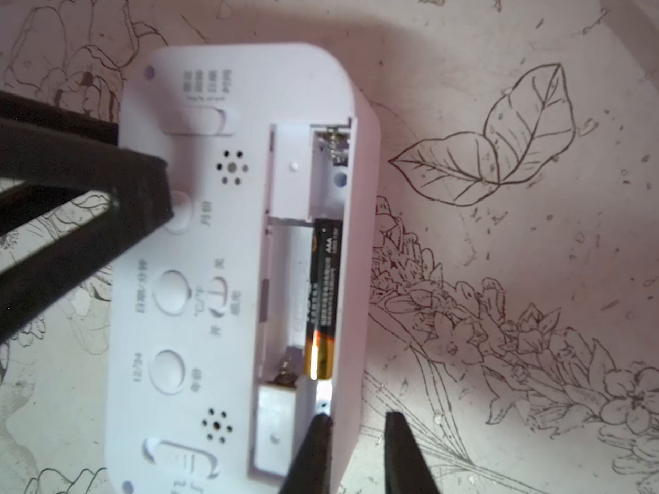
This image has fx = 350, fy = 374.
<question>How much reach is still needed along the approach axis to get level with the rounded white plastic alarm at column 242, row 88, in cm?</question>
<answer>4.3 centimeters</answer>
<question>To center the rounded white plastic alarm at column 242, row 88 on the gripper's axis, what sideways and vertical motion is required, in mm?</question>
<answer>Left 33 millimeters / up 77 millimeters</answer>
